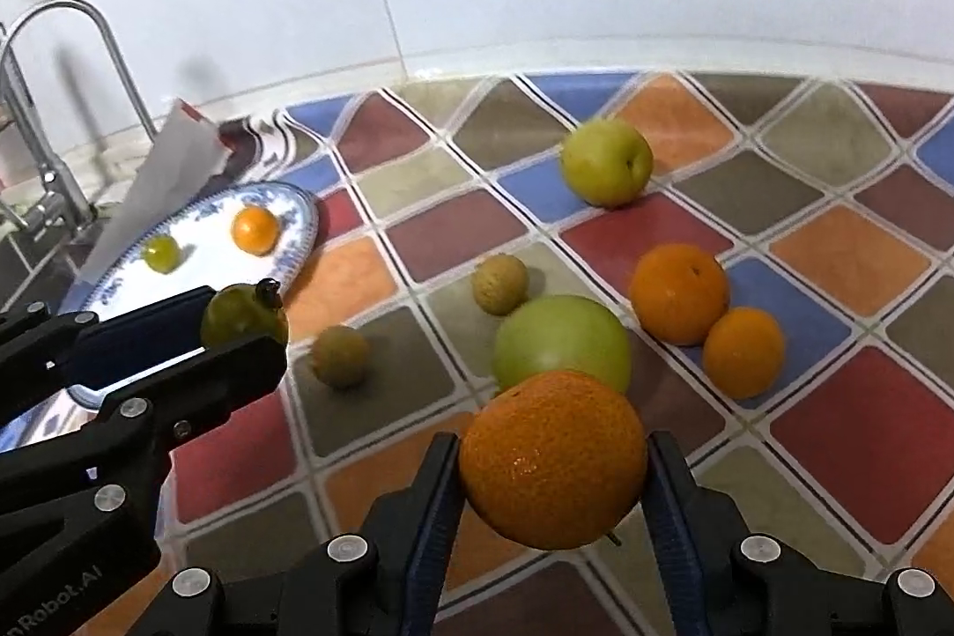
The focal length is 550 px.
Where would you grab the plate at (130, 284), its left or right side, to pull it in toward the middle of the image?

right

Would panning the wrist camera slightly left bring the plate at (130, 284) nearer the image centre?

yes

